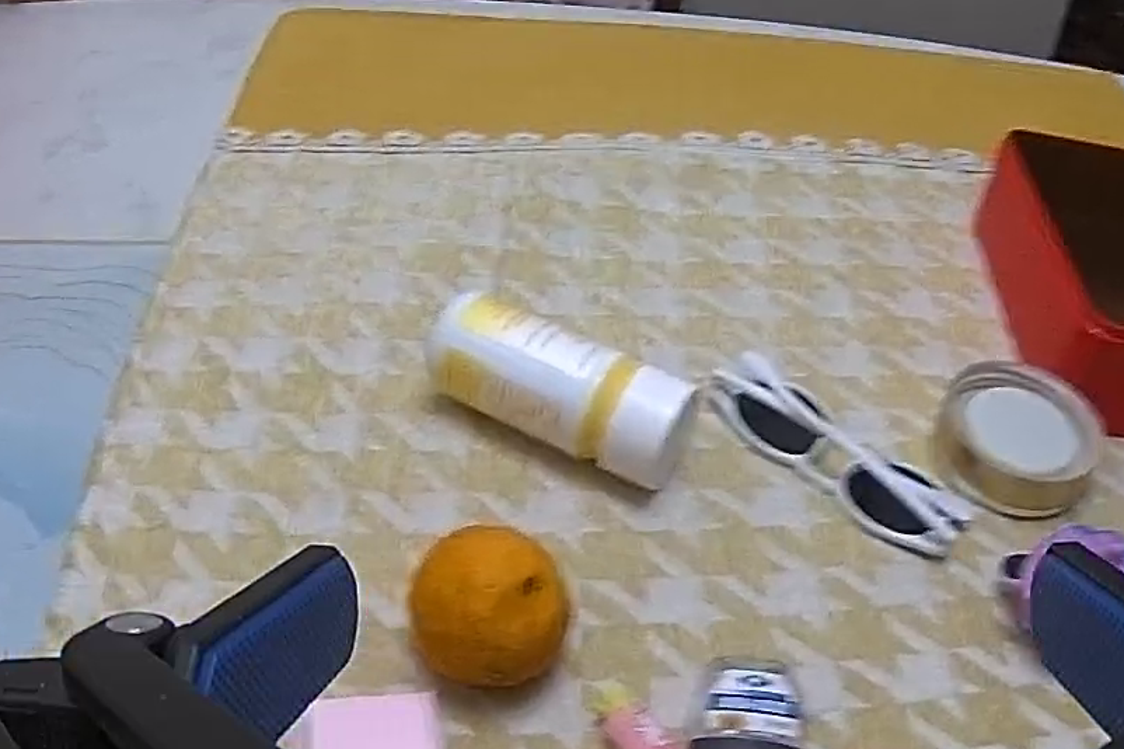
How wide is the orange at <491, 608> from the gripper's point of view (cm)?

Roughly 5.2 cm.

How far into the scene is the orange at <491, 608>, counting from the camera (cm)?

Somewhere near 31.2 cm.

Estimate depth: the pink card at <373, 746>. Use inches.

Roughly 12.1 in from the viewpoint.

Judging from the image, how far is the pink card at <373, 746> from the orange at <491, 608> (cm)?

6.4 cm

